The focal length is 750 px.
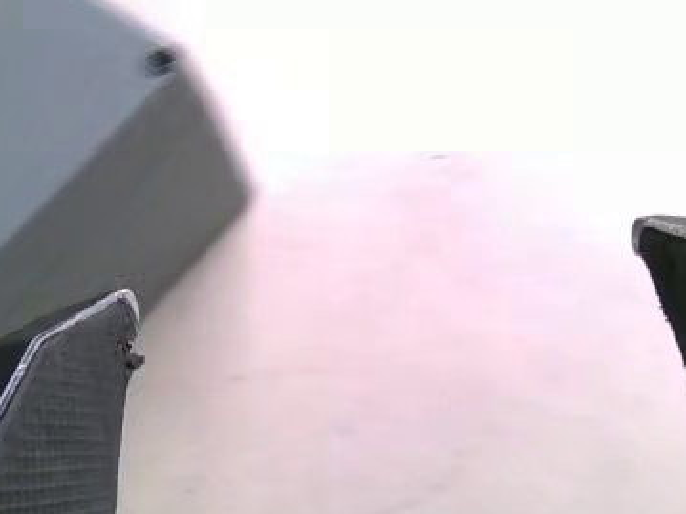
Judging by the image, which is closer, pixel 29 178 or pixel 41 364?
pixel 41 364

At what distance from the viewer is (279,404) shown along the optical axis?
6.61 inches

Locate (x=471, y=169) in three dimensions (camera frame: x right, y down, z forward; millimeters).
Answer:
(33, -22, 191)

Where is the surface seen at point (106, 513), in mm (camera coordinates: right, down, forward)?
(-27, 29, 85)

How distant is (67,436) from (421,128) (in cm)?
13.9

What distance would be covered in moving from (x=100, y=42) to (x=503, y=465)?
4.76 inches

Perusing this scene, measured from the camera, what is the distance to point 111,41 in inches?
5.96

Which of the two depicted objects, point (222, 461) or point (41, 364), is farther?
point (222, 461)

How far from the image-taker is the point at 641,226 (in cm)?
10.6

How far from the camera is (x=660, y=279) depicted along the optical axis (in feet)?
0.327

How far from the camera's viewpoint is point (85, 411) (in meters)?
0.085

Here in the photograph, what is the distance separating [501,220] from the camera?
0.183 meters

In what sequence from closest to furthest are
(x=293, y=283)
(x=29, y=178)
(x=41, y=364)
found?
(x=41, y=364), (x=29, y=178), (x=293, y=283)

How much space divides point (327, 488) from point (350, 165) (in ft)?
0.264

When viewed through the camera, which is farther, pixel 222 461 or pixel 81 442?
pixel 222 461

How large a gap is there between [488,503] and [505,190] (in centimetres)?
7.5

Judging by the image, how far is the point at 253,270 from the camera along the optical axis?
18.3cm

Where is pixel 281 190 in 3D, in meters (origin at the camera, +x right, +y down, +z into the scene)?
(-0.016, -0.017, 0.192)

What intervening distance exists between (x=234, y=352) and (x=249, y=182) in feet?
0.147

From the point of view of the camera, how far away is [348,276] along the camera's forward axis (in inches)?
7.09

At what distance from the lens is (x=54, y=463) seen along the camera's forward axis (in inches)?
2.96

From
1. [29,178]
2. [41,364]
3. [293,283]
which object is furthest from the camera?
[293,283]
